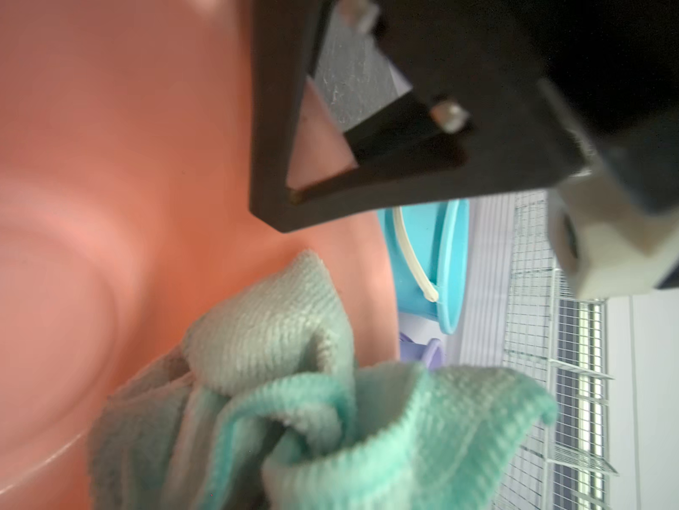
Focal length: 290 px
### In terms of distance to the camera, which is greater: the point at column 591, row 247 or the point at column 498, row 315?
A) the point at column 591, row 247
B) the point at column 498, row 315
B) the point at column 498, row 315

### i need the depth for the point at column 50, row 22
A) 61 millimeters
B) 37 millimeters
A) 61 millimeters

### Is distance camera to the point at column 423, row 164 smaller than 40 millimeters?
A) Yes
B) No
B) No

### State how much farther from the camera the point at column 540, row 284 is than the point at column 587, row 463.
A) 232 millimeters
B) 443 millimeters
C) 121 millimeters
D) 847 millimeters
C) 121 millimeters

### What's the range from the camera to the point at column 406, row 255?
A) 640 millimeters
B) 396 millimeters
B) 396 millimeters

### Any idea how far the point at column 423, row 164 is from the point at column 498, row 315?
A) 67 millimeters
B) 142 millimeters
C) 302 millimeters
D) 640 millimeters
D) 640 millimeters

